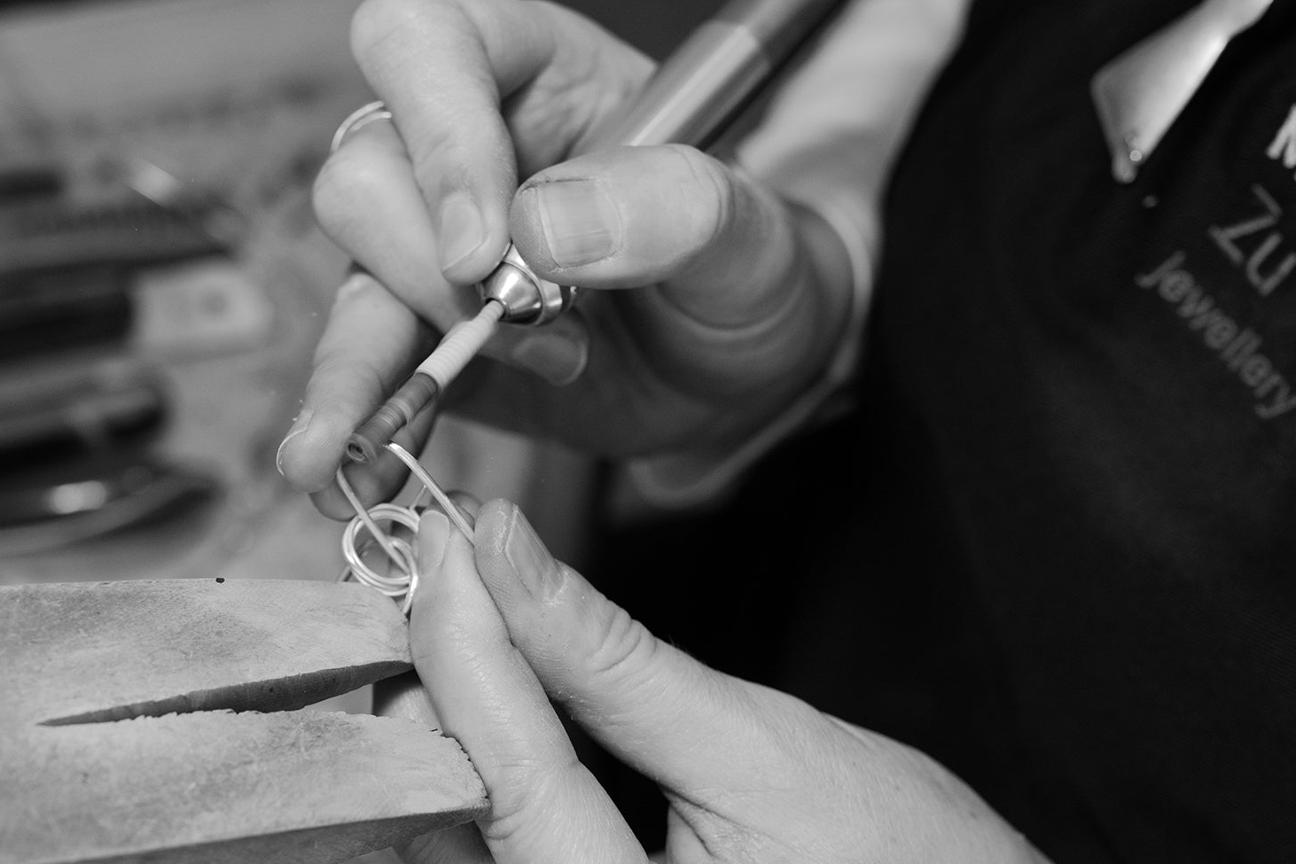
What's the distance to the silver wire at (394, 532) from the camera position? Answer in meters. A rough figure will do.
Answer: 0.31m or so.
